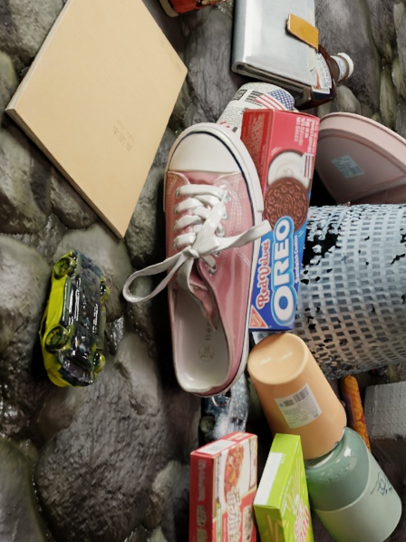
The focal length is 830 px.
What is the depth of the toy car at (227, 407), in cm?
76.6
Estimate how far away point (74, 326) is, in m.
0.582
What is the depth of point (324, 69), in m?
1.036
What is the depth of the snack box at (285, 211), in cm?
78.7
